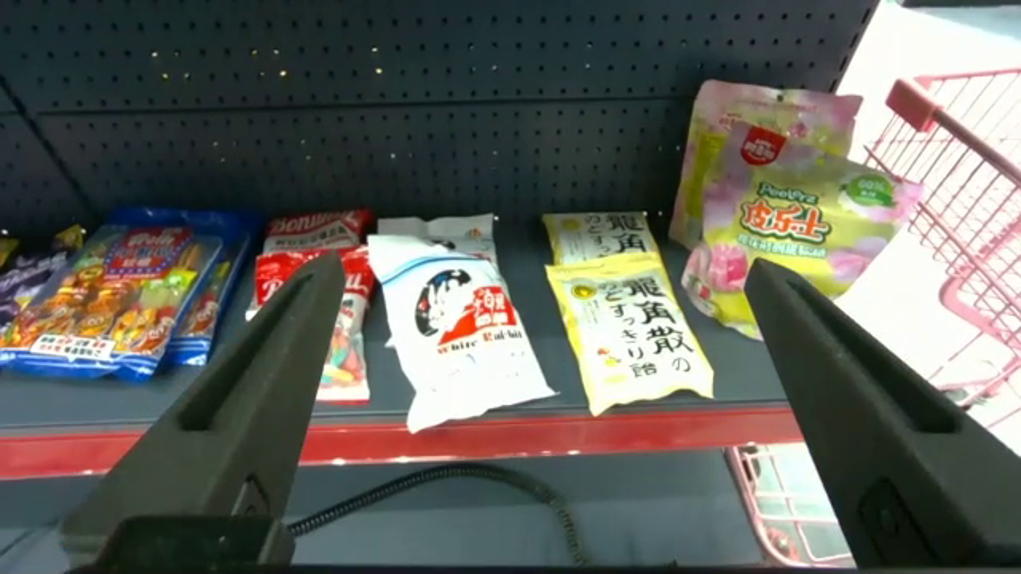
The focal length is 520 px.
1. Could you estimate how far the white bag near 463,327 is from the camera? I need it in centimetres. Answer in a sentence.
Relative to the camera, the white bag near 463,327 sits at a depth of 47 cm.
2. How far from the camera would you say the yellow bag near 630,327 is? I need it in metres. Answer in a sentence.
Along the camera's viewing axis, the yellow bag near 630,327 is 0.51 m out.
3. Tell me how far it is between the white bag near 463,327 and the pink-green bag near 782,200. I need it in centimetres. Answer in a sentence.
From the white bag near 463,327 to the pink-green bag near 782,200 it is 30 cm.
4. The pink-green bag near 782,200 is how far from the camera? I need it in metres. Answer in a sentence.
The pink-green bag near 782,200 is at a depth of 0.46 m.
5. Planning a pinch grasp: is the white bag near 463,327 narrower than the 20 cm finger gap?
Yep
